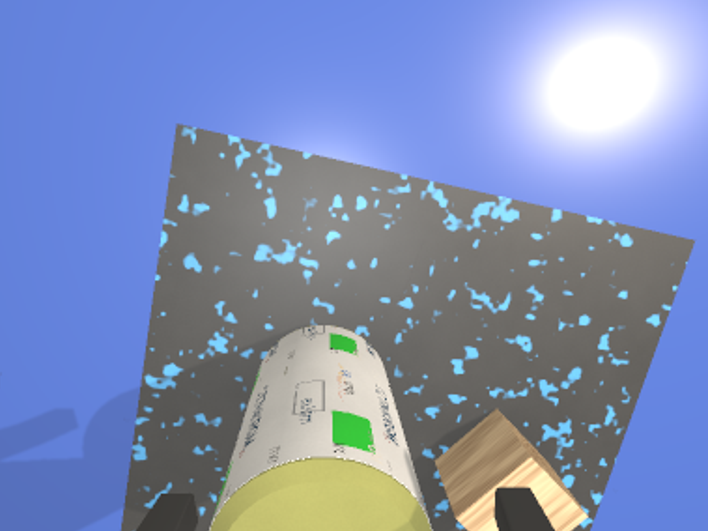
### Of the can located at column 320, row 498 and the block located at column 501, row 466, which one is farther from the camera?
The block.

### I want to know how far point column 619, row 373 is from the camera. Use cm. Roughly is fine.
27 cm.

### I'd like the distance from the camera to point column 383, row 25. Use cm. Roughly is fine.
22 cm.

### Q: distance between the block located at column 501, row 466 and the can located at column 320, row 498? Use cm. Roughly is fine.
13 cm.

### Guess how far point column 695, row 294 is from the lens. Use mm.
259 mm.

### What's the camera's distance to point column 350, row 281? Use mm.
246 mm.

